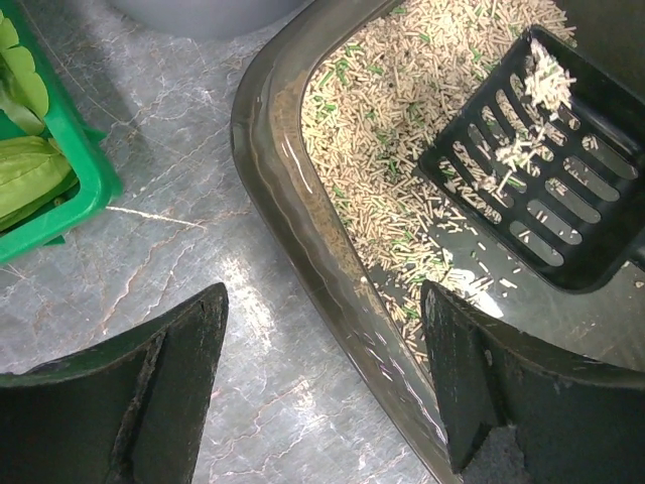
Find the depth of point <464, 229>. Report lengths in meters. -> 0.278 m
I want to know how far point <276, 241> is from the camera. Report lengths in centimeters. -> 21.4 cm
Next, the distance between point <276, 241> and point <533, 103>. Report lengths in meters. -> 0.170 m
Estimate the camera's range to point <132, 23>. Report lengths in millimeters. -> 258 mm
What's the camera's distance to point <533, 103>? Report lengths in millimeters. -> 230 mm
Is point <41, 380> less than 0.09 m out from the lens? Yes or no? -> Yes
